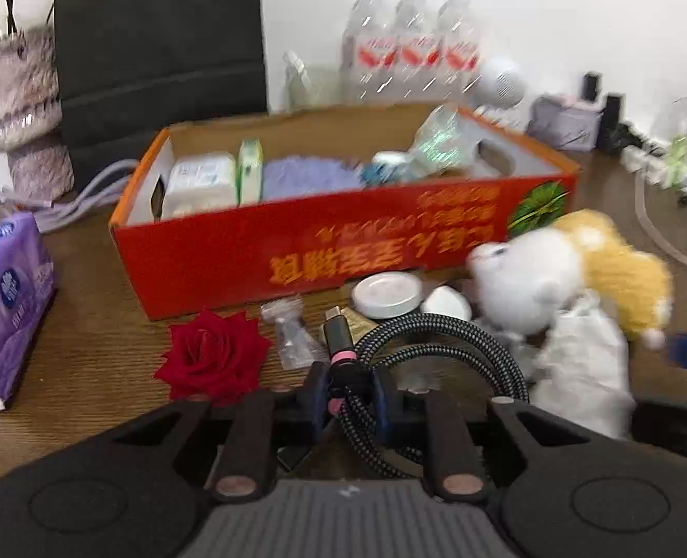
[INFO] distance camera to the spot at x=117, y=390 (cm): 18.4
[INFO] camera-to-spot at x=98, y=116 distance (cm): 35.2
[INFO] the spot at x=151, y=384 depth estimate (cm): 18.9
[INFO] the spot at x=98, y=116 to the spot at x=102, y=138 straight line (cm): 2.8
